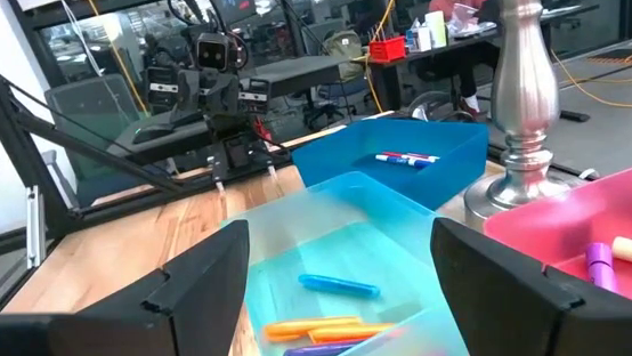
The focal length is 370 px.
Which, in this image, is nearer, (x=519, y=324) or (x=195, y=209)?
(x=519, y=324)

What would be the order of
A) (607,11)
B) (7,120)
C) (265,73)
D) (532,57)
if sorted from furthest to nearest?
1. (607,11)
2. (265,73)
3. (7,120)
4. (532,57)

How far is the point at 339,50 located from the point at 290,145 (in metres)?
2.682

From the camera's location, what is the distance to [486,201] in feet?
1.309

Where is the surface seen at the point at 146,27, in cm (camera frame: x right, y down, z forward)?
(-139.8, -123.7, 298.1)

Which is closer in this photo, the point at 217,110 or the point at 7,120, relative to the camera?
the point at 217,110

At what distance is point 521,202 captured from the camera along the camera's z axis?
36.7 centimetres

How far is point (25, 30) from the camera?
2.645 metres

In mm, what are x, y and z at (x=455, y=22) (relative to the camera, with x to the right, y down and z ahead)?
(1006, -1123, 2645)

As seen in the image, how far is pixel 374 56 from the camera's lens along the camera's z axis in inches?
98.41

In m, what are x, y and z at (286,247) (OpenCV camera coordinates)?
(-0.037, 0.087, 0.471)

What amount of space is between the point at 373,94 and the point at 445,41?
0.668 metres

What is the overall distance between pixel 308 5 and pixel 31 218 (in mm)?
3078

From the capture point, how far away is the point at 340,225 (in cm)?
48.7

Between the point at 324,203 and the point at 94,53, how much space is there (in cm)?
315.4

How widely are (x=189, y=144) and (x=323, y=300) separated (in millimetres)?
824

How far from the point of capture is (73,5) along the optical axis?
2755 millimetres

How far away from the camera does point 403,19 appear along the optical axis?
286.2 centimetres

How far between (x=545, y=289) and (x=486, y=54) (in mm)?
3005

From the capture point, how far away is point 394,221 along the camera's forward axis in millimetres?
429

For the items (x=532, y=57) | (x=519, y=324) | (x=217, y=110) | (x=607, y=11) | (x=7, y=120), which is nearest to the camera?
(x=519, y=324)

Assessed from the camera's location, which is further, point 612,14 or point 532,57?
point 612,14

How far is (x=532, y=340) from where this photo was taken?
0.067 m
